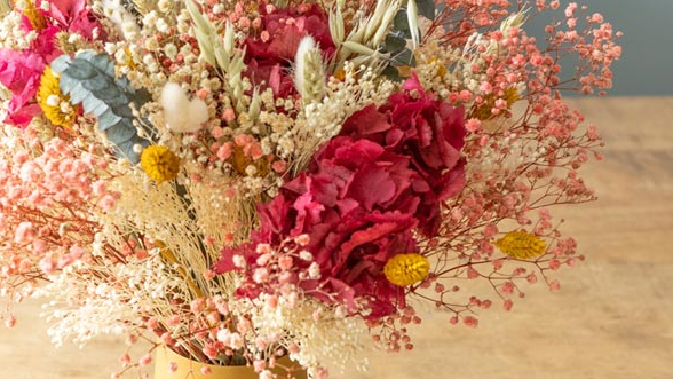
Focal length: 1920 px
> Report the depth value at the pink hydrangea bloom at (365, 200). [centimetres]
106.9 cm
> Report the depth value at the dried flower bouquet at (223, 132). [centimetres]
107.6 cm
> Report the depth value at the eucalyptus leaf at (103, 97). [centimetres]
106.4 cm
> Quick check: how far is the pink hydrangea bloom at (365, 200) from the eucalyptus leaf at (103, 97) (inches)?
6.2 in
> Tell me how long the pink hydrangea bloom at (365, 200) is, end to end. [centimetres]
15.3 cm
